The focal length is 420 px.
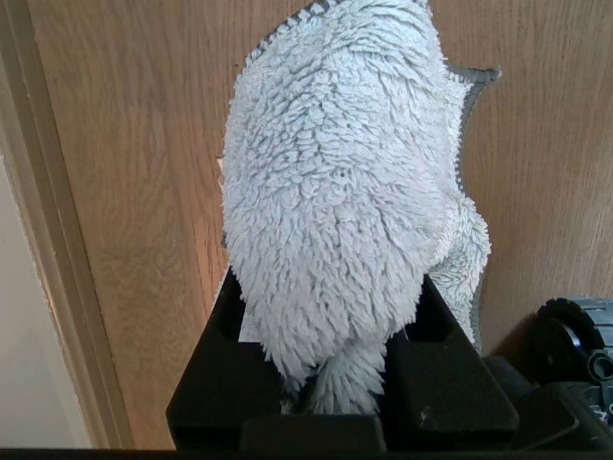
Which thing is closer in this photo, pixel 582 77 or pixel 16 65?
pixel 16 65

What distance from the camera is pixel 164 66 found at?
1.384 ft

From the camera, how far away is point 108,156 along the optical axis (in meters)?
0.45

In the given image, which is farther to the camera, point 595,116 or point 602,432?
point 595,116

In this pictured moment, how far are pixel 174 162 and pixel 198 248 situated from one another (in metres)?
0.11

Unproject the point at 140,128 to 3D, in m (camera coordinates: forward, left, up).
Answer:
(0.445, 0.181, 0.110)

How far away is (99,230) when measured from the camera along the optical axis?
1.599 feet

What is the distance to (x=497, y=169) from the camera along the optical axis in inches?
19.04

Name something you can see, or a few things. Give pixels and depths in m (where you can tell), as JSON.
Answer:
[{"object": "cloth", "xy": [334, 192]}, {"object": "baseboard", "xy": [39, 223], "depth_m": 0.414}]

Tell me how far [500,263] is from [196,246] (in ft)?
1.24

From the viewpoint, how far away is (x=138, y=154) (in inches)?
17.93

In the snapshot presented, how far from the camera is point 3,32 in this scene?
35.9cm

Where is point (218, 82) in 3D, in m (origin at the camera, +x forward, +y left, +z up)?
(0.431, 0.093, 0.154)

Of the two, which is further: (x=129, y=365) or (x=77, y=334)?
(x=129, y=365)

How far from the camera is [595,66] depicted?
0.44 m

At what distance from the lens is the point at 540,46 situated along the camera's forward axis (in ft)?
1.42

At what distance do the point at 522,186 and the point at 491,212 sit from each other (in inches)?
1.70

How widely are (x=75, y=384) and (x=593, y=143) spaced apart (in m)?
0.66
